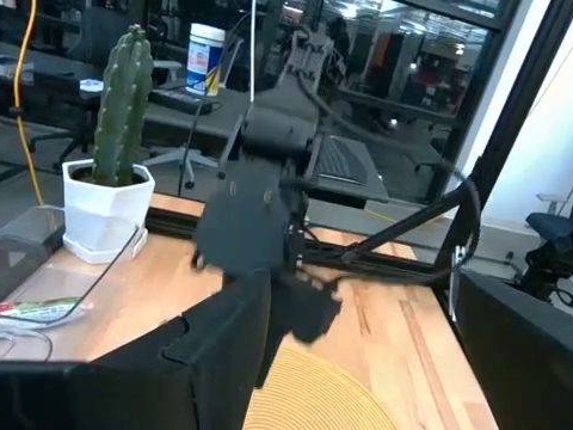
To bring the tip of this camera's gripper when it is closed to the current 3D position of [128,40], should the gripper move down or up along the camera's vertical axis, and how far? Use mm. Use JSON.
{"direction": "up", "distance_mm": 272}

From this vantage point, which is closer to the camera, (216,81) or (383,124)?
(216,81)

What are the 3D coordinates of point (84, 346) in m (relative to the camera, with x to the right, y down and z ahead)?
(-0.264, 0.173, 0.521)

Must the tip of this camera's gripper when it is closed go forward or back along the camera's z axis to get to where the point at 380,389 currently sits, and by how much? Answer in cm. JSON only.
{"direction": "forward", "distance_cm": 44.2}

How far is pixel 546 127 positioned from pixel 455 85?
2.979ft

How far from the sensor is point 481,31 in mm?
3394

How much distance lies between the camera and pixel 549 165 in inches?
124.61

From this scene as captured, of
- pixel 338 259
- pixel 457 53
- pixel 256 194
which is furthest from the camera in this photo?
pixel 457 53

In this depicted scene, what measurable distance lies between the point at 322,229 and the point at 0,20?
3.83 metres

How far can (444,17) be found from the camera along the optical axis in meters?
3.40

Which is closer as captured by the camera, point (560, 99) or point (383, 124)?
point (560, 99)

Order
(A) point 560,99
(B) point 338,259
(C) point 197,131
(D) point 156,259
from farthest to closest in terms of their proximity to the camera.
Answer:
(A) point 560,99
(C) point 197,131
(B) point 338,259
(D) point 156,259

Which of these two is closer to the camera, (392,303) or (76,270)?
(76,270)

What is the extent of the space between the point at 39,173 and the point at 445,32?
355.9cm

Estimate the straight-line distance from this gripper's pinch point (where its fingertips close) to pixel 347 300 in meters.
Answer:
0.65

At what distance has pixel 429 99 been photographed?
3642mm

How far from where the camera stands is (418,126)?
3733 mm

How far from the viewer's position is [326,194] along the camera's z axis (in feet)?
3.59

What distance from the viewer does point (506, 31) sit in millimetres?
3276

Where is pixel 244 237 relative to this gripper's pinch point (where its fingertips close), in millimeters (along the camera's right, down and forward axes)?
(-48, -4, 175)

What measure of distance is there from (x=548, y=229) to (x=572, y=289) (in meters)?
0.73

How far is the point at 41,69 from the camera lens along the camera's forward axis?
6.388 ft

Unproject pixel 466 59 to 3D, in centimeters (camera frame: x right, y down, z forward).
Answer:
(168.2, -145.8, 349.2)

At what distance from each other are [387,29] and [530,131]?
1564mm

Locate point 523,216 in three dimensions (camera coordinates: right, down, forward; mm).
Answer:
(2161, 17, 3354)

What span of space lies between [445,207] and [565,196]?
3.27 meters

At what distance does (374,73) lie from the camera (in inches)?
142.86
